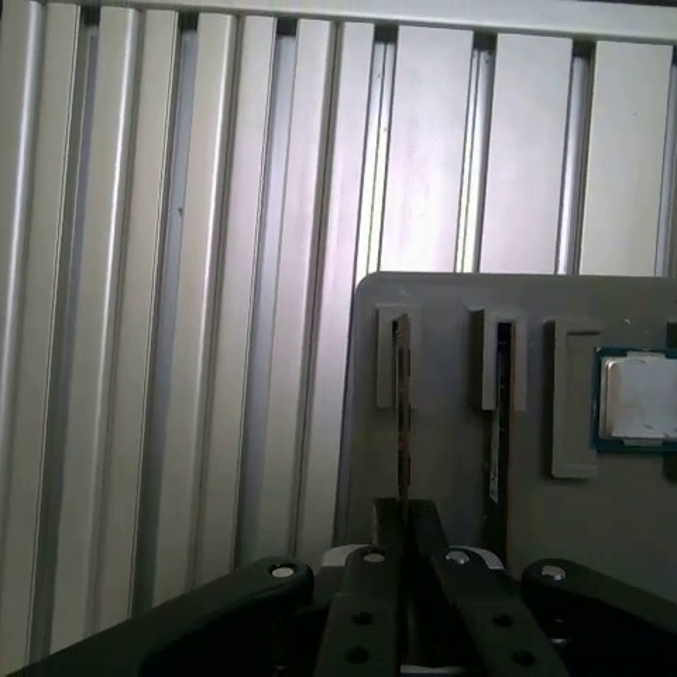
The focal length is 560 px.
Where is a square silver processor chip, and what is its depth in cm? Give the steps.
Location: (646, 387)
Opposite edges: (643, 441), (646, 351)
Apparent size = √((646 − 643)² + (441 − 351)²) = 90 px
Physical size ≈ 3.2 cm
Depth = focal length × physical size / apparent size = 560 × 3.2 / 90 = 19.9 cm
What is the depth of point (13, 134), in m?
0.222
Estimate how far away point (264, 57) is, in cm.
22.1
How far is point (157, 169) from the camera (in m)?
0.221
